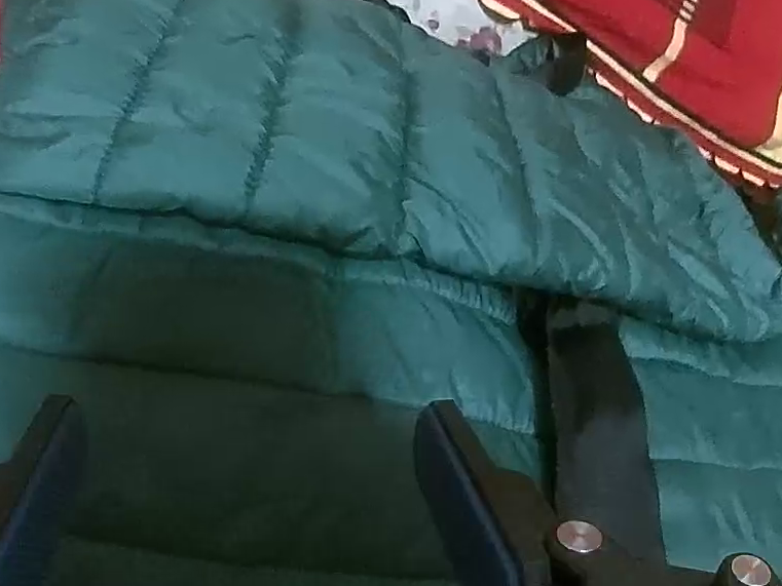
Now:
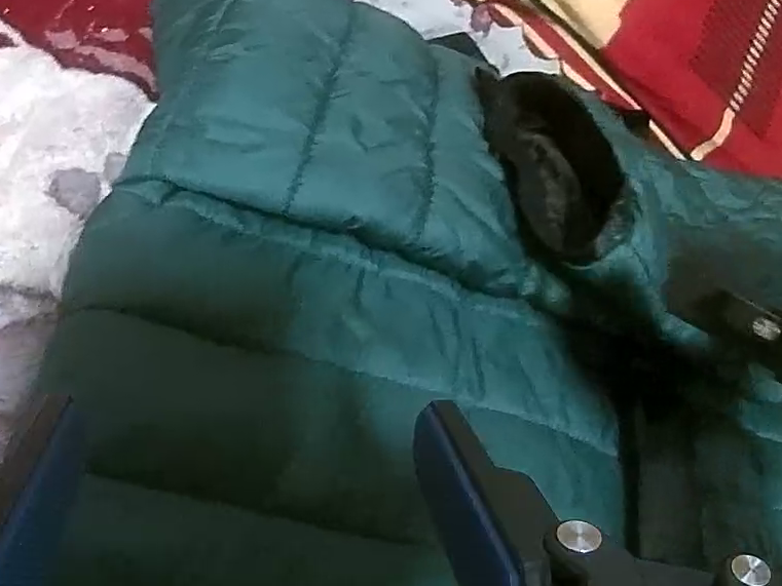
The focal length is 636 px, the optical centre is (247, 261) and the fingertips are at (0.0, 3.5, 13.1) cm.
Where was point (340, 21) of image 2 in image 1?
out of view
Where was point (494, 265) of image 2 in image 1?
[352, 226]
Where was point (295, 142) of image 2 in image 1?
[104, 126]
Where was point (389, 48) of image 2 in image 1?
[232, 6]
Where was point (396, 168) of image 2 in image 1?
[226, 136]
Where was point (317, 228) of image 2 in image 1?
[143, 212]
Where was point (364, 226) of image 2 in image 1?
[186, 204]
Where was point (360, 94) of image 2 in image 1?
[188, 62]
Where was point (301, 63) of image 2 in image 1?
[122, 39]
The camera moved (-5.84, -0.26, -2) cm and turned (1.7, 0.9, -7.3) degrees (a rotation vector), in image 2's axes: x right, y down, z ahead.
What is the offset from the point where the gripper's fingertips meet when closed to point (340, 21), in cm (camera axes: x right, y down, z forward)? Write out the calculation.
Match in image 1: out of view, so can't triangulate
Depth by eye ≈ 26.6 cm
Right of the camera ≈ 4.1 cm
Down from the camera ≈ -10.7 cm
From the fingertips = (right, down, depth) − fingertips = (4.1, -10.7, 26.6) − (0.0, 3.5, 13.1) = (4.1, -14.2, 13.5) cm
Between the fingers? no
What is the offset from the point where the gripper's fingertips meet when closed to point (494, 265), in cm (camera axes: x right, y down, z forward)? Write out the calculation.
Match in image 1: (352, 226)
Lens distortion: too large to triangulate
Depth by eye ≈ 21.7 cm
Right of the camera ≈ 8.9 cm
Down from the camera ≈ 0.1 cm
From the fingertips = (right, down, depth) − fingertips = (8.9, 0.1, 21.7) − (0.0, 3.5, 13.1) = (8.9, -3.4, 8.6) cm
Between the fingers? no
